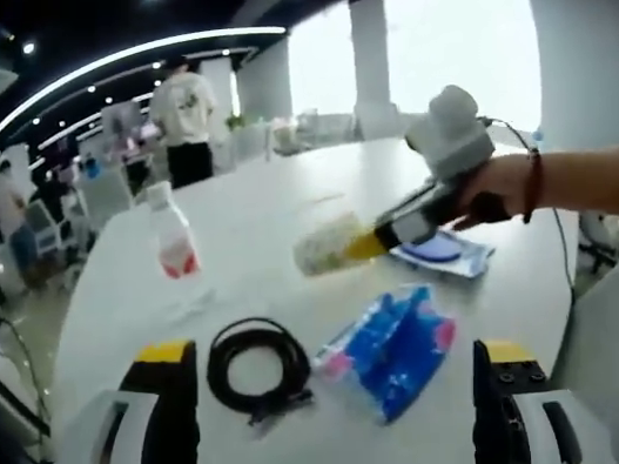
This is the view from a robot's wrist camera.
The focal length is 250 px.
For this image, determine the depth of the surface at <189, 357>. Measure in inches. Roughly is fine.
It's about 3in away.
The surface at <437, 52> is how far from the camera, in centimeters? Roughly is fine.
I'd estimate 174cm.
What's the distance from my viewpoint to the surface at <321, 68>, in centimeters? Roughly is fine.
326cm or so.
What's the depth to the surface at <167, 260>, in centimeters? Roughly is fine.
The camera is 27cm from the surface at <167, 260>.
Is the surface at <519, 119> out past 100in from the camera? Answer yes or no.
No
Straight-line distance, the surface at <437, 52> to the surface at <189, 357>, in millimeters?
approx 2779mm
